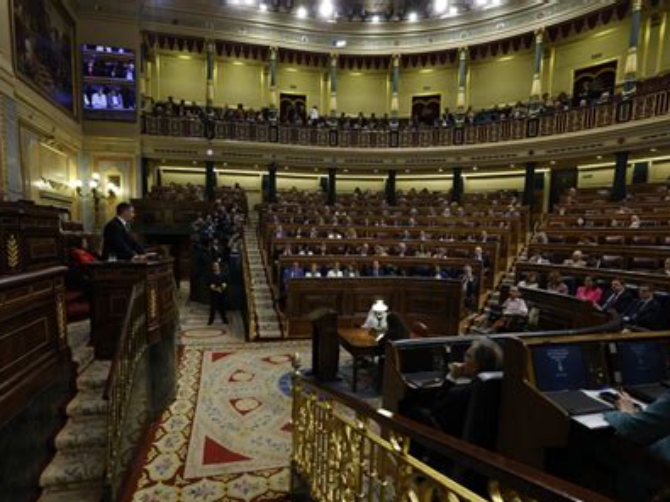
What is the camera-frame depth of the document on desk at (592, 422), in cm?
211.3
